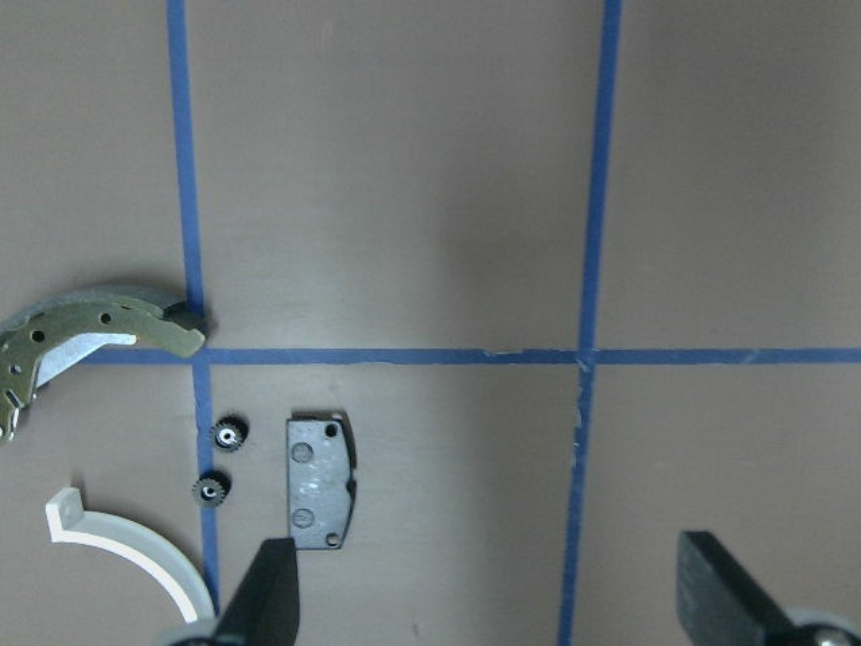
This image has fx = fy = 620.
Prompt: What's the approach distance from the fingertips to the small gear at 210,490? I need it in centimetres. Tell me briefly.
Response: Around 24.1cm forward.

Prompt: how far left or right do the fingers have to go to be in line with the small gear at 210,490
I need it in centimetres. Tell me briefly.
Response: 16.1cm to the left, roughly.

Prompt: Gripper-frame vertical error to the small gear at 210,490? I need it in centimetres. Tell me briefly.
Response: You'd move 7.9cm down.

